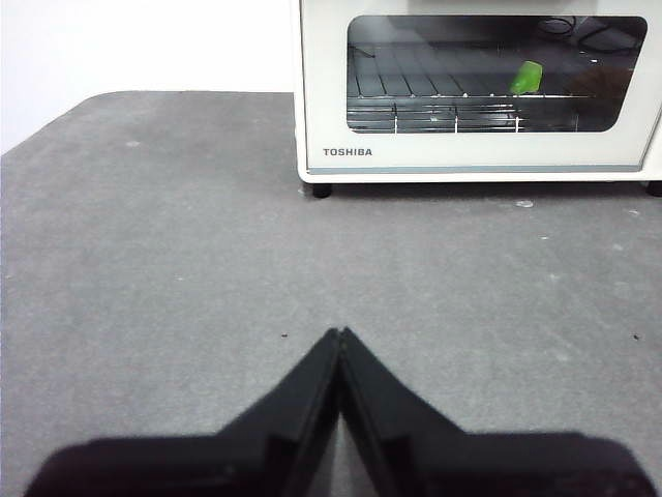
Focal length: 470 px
What is the current distance between the fingertips and the cream oven seen at column 515, row 103?
32.1 centimeters
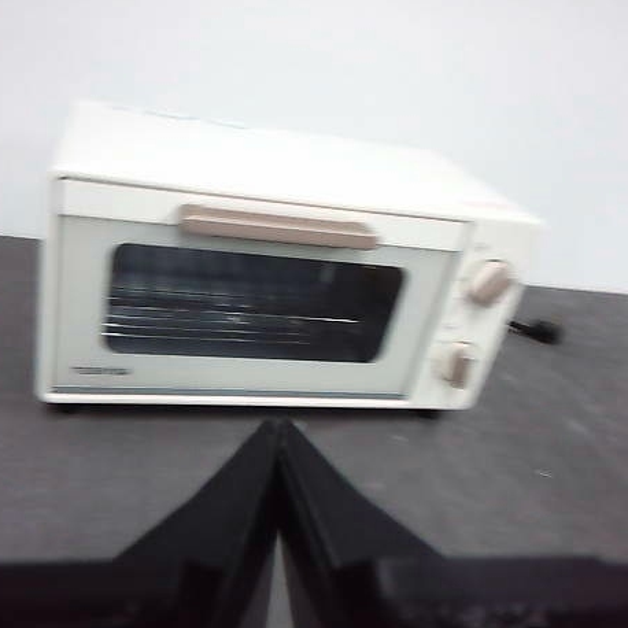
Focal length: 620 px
What is the current distance between the fingertips and the beige handle seen at column 200, row 218?
27.2 centimeters
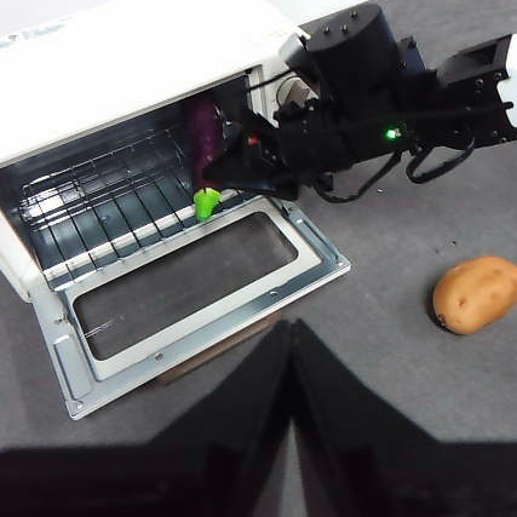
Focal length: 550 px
What is the current distance between the fingertips and the green cap seen at column 206, row 196?
43.3 centimeters
